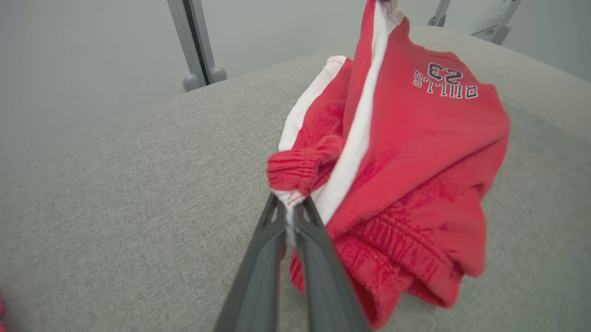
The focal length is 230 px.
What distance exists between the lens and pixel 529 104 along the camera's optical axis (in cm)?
28.1

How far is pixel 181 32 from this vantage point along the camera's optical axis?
0.486 meters

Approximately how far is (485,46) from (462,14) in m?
0.945

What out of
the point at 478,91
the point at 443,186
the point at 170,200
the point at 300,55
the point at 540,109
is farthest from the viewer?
the point at 300,55

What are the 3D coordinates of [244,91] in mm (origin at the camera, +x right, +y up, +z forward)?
(-63, 107, 284)

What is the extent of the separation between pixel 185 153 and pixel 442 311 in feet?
0.735

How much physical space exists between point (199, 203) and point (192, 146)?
0.068 metres

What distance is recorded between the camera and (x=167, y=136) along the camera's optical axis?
0.729 feet

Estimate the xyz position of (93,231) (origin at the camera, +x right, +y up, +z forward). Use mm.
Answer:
(-140, -39, 152)

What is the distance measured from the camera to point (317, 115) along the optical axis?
0.209m

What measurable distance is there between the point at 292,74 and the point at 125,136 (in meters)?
0.215

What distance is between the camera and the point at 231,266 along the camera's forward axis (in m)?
0.139

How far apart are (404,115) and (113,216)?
0.762ft

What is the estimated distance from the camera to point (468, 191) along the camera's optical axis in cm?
14.2

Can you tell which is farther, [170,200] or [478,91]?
[478,91]

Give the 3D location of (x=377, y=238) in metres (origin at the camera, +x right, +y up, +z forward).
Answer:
(0.042, -0.032, 0.114)

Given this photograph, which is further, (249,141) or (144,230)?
(249,141)

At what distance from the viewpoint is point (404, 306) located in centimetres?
13.0

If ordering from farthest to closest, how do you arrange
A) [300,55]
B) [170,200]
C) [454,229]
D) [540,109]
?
1. [300,55]
2. [540,109]
3. [170,200]
4. [454,229]

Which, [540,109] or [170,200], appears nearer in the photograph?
[170,200]

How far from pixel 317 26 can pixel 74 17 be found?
0.570 m

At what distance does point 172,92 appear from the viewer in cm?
55.3

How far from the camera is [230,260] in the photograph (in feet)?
0.464
